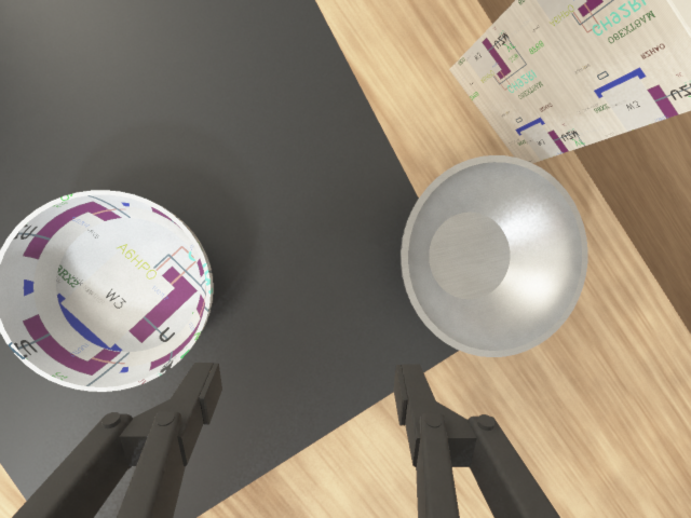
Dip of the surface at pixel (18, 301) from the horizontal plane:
81°
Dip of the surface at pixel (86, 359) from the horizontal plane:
69°
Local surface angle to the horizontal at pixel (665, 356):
0°
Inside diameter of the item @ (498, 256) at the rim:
116 millimeters
